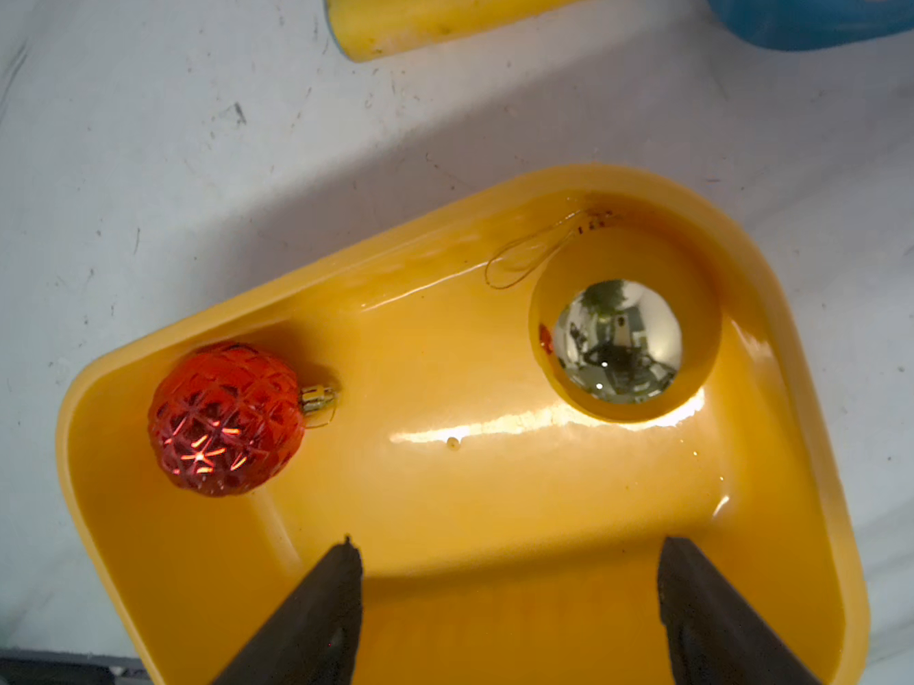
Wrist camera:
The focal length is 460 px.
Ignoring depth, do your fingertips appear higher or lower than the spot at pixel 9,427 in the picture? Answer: lower
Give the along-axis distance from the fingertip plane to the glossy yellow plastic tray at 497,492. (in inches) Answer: 3.3 inches
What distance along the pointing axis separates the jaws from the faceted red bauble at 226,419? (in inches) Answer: 3.0 inches
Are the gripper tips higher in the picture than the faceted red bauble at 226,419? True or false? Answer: false
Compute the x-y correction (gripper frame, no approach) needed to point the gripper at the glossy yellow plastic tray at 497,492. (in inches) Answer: 0.2 inches to the left, 2.8 inches down
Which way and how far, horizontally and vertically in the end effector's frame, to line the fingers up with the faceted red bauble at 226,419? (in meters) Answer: 0.108 meters to the left, 0.028 meters down
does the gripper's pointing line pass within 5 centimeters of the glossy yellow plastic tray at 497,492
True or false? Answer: false
